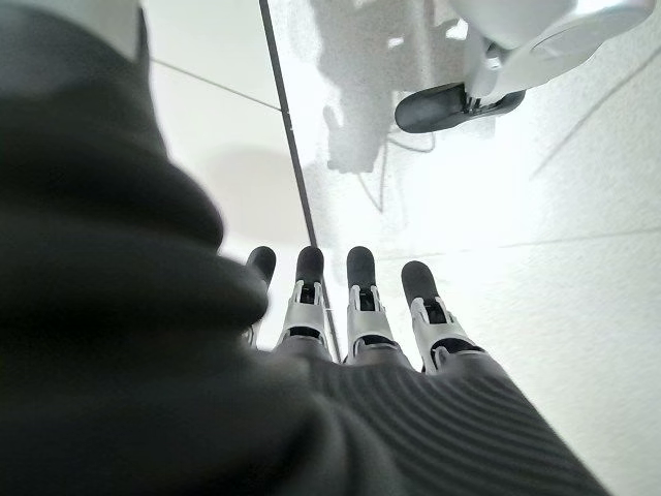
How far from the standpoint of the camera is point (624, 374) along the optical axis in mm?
518

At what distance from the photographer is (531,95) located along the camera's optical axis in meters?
0.456

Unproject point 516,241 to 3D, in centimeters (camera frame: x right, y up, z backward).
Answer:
(36.5, 1.7, -52.7)

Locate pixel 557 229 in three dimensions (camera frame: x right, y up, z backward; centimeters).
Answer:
(41.2, 3.5, -49.8)

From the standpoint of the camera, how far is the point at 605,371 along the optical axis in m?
0.530

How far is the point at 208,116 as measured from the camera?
376 millimetres

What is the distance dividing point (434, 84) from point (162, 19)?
413mm

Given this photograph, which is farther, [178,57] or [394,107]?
[394,107]

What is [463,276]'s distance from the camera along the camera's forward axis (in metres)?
0.573

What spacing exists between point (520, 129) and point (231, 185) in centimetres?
45.1

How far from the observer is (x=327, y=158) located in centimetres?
60.3

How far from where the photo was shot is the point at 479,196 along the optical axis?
1.726 feet

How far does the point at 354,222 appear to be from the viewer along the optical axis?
617mm

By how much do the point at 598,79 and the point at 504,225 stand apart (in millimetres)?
235

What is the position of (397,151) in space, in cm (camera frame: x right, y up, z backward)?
(16.9, 18.2, -55.8)

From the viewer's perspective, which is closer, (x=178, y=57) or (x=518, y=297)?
(x=178, y=57)

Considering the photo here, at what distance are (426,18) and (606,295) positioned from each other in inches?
21.33

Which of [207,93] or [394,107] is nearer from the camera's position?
[207,93]

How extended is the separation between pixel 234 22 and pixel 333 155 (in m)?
0.265

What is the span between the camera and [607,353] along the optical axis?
522mm

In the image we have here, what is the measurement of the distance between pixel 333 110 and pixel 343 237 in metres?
0.245
